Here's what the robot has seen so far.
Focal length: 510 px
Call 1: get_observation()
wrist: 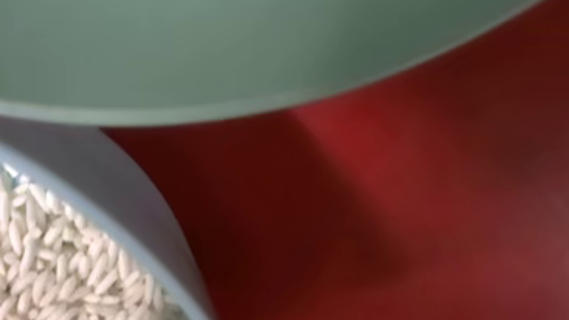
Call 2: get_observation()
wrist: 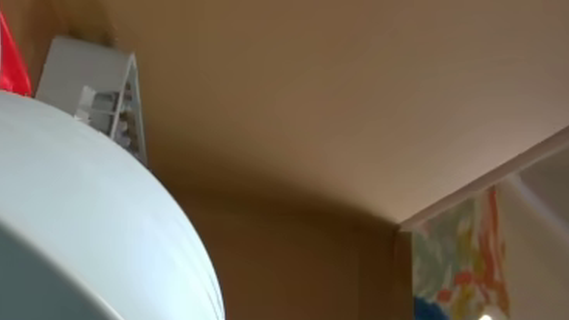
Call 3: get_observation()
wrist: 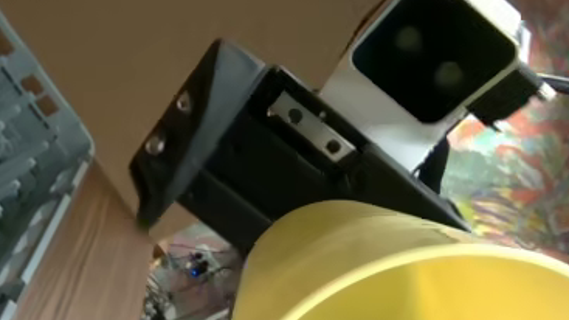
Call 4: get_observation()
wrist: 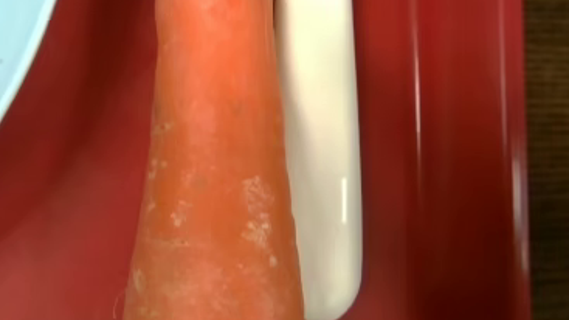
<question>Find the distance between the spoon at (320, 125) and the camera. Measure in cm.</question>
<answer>10</answer>
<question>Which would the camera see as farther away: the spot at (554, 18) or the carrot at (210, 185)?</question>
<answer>spot at (554, 18)</answer>
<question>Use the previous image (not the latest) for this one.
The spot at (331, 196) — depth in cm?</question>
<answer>20</answer>
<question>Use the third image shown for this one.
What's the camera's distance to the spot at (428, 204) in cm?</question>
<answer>19</answer>
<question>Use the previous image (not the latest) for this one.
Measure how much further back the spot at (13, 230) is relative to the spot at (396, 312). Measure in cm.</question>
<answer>38</answer>
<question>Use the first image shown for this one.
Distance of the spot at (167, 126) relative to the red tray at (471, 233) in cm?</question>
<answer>7</answer>
